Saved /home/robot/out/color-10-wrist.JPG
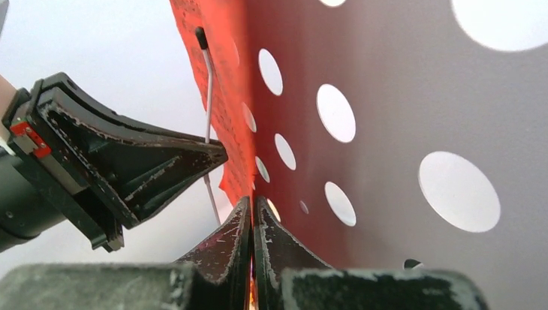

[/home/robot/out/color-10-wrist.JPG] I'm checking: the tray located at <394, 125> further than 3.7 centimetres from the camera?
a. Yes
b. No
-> a
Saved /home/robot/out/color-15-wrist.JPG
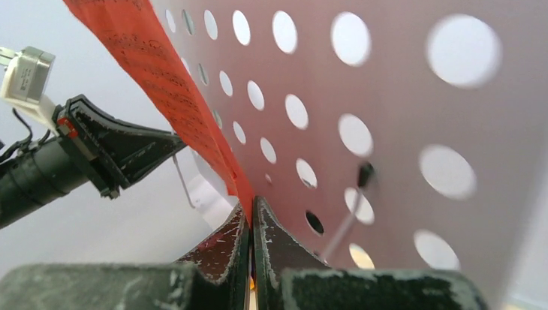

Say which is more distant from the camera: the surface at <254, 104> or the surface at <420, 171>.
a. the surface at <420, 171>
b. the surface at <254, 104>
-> b
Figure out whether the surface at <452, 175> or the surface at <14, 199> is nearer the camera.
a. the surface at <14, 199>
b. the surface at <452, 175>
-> b
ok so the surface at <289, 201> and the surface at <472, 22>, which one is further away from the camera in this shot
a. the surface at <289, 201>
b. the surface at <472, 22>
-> a
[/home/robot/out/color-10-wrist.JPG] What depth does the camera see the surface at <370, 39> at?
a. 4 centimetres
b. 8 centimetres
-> b
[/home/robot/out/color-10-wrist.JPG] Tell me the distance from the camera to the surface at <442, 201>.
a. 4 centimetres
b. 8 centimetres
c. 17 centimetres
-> b
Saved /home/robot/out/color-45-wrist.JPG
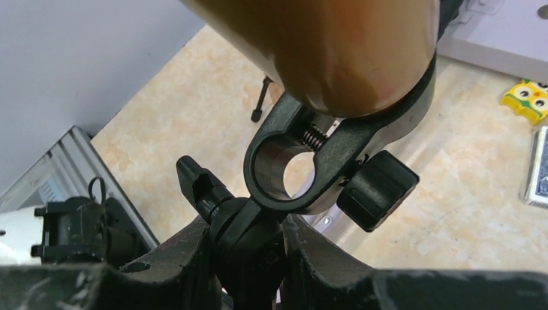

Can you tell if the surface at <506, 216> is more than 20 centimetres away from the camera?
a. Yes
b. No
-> a
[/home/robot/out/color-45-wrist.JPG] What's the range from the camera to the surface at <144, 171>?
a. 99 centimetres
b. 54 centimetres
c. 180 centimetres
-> b
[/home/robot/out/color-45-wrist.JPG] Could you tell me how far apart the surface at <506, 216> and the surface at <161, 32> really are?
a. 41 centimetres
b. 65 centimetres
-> b
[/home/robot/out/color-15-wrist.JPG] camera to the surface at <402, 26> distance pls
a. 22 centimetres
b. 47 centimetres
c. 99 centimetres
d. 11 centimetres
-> d
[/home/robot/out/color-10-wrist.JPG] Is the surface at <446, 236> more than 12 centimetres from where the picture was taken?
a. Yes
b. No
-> b
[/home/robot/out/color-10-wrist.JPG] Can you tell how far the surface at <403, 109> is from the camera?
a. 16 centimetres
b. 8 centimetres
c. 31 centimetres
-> b
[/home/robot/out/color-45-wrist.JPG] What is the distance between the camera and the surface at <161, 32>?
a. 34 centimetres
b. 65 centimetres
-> b
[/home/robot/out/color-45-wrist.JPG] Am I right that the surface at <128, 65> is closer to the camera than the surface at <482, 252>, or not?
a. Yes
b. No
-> b
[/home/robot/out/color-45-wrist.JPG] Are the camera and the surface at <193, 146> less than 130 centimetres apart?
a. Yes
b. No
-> a
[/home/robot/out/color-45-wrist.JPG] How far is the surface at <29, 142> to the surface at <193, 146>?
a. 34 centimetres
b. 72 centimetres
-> a
